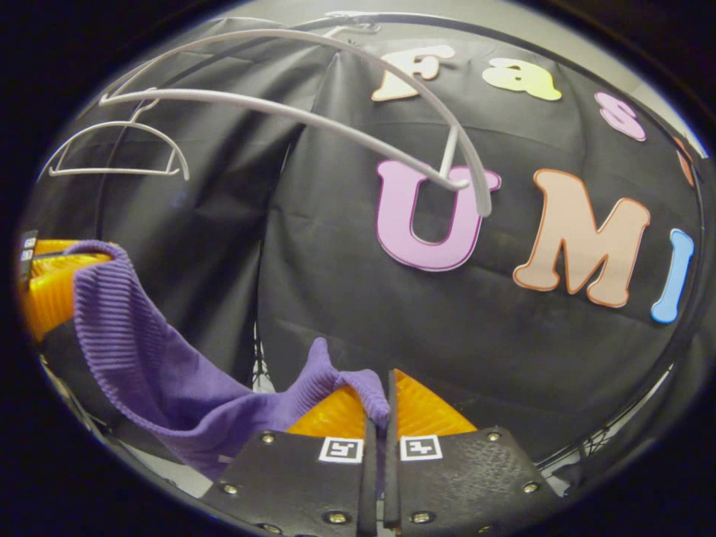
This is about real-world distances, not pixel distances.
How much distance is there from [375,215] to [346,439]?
553mm

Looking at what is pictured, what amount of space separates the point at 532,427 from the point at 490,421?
6.13 inches

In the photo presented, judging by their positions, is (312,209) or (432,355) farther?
(312,209)

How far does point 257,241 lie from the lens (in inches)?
27.02

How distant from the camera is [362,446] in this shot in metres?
0.060

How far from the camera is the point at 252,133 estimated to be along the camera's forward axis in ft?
1.676

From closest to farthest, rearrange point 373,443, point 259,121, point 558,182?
point 373,443 < point 558,182 < point 259,121

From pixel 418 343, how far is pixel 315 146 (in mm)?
687

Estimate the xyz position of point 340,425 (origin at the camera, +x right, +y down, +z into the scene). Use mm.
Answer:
(-9, 75, 79)

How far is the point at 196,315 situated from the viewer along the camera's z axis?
551mm

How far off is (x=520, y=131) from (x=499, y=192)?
0.655 feet

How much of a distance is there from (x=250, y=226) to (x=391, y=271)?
435mm

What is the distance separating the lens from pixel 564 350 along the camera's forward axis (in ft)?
1.224

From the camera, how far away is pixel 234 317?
0.639 metres

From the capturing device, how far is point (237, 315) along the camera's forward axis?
0.646 meters

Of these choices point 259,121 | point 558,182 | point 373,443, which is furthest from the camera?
point 259,121

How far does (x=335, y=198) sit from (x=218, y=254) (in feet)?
1.205

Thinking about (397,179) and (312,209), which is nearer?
(397,179)

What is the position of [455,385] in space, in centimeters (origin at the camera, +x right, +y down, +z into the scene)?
(23.8, 33.4, 49.3)

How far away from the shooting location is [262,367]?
760 millimetres

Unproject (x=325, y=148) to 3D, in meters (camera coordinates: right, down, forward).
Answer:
(-0.103, -0.401, 0.612)

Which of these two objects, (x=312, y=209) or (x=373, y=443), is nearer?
(x=373, y=443)

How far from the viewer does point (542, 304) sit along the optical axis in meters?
0.402
